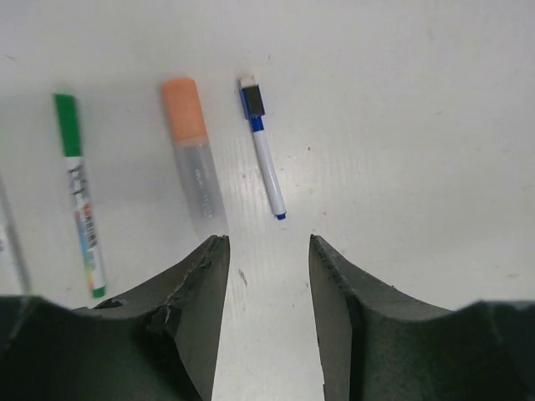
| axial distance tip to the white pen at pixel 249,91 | 14 cm |
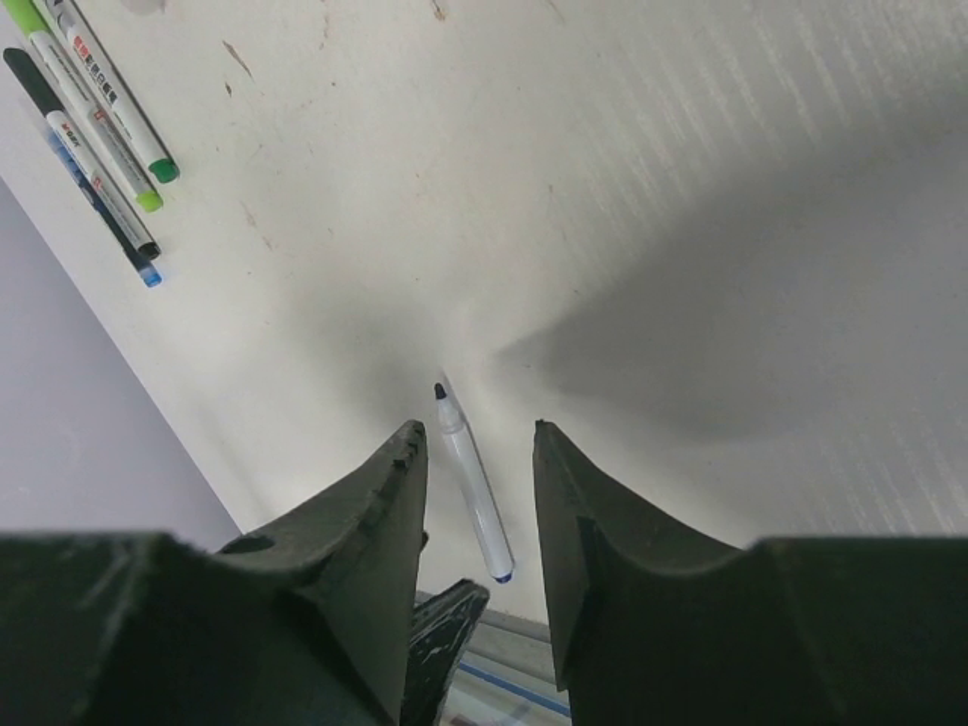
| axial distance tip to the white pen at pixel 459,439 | 3 cm |
